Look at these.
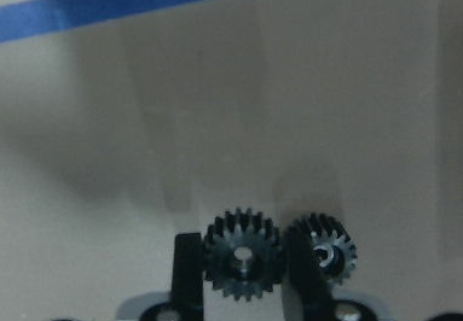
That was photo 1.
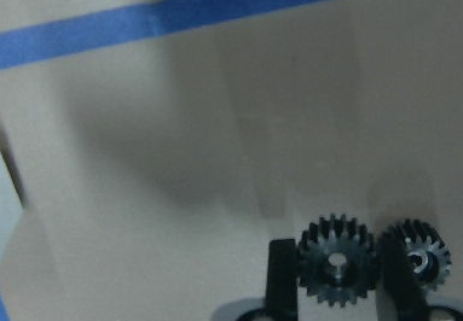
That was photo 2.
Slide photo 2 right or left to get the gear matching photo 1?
left

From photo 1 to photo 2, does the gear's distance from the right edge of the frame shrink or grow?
shrink

